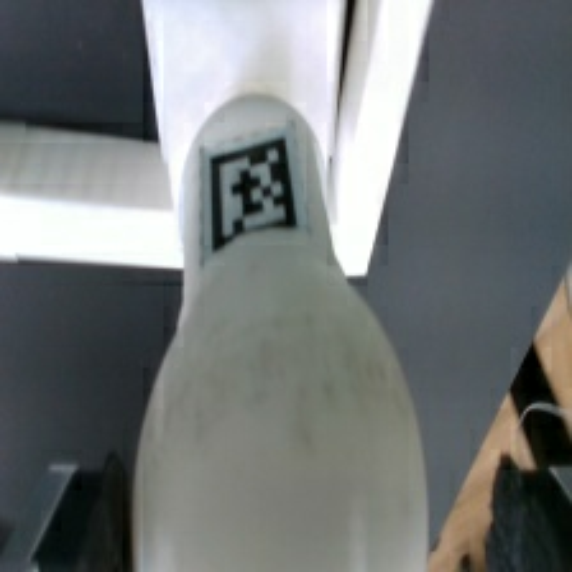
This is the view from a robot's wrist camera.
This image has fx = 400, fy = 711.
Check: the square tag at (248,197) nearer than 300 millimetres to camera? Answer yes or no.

yes

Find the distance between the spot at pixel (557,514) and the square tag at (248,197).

around 8 centimetres

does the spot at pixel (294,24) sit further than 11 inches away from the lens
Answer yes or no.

no

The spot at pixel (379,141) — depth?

around 18 centimetres

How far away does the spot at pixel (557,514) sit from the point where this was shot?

around 8 centimetres

